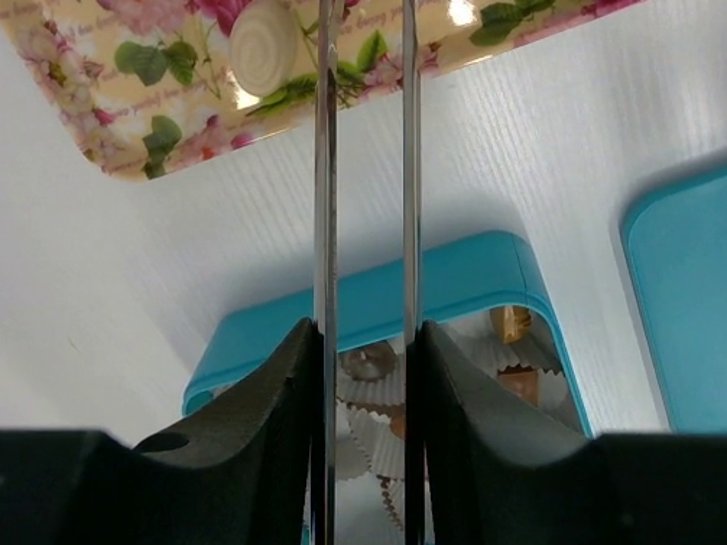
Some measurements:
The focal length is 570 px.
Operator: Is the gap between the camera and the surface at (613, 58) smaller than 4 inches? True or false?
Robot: false
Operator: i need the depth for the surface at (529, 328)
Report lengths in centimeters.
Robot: I'd estimate 28.6 centimeters.
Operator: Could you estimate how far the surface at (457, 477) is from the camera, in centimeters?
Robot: Maybe 7.3 centimeters.
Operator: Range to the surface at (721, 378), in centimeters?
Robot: Looks like 31.0 centimeters.
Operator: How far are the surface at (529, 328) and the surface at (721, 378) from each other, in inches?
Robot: Roughly 4.8 inches.
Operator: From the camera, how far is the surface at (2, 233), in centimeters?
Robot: Its depth is about 30.4 centimeters.
